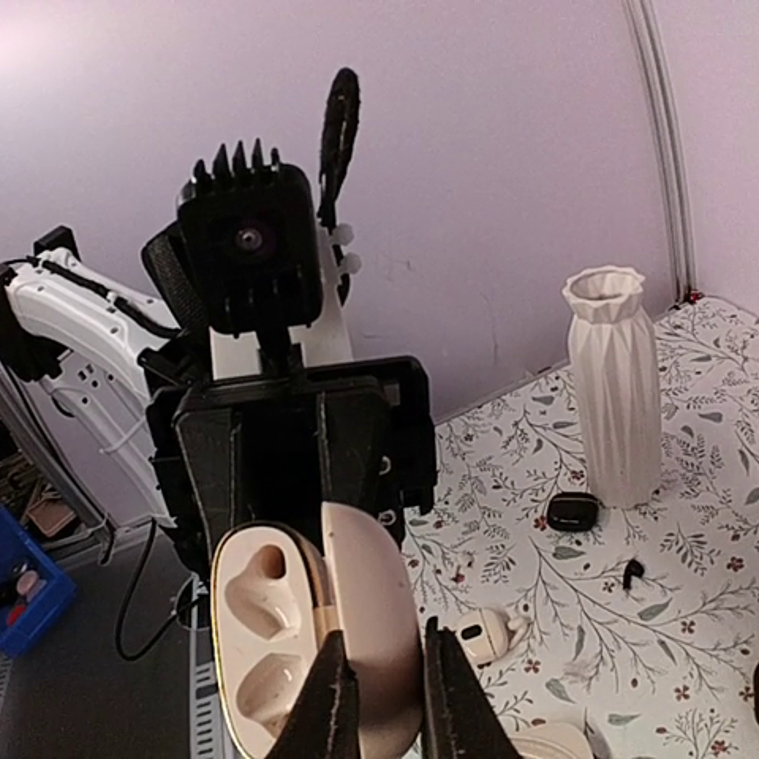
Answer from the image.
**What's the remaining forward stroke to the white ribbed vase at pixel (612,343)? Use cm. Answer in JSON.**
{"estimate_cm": 32.0}

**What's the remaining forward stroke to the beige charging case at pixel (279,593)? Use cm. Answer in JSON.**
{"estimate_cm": 1.2}

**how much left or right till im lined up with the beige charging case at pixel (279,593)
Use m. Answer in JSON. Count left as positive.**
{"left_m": 0.023}

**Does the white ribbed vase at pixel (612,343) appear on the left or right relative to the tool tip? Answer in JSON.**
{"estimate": "right"}

